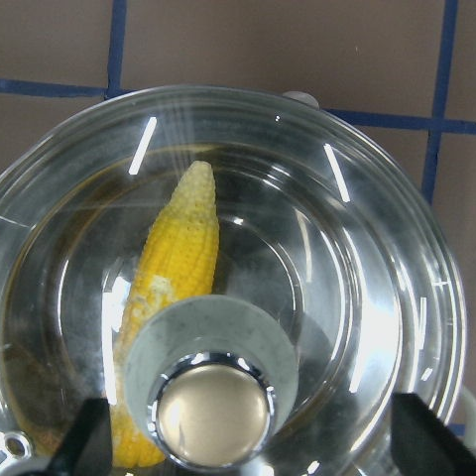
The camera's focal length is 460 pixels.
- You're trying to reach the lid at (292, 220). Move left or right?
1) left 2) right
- 2
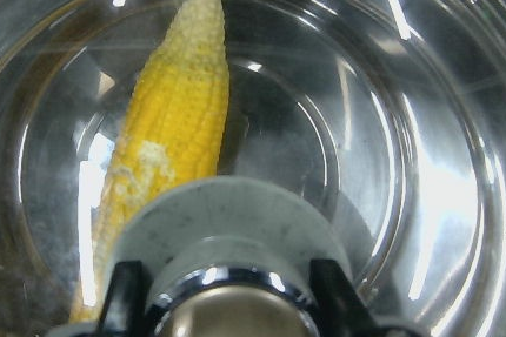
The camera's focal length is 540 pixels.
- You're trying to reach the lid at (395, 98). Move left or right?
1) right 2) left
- 1
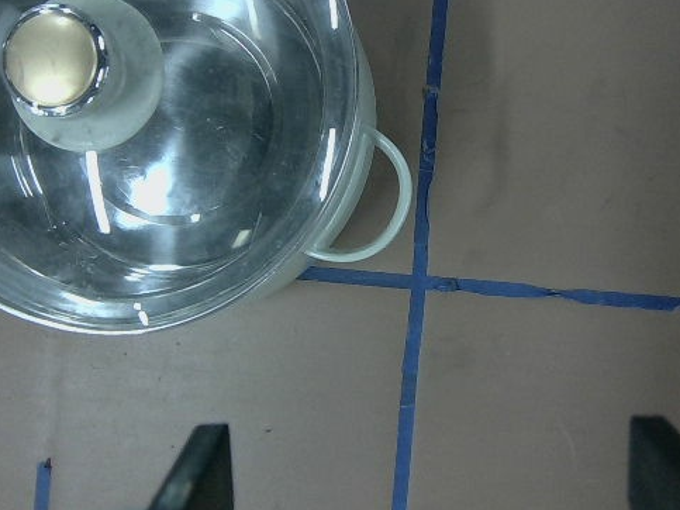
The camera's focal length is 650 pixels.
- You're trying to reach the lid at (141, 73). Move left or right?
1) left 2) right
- 1
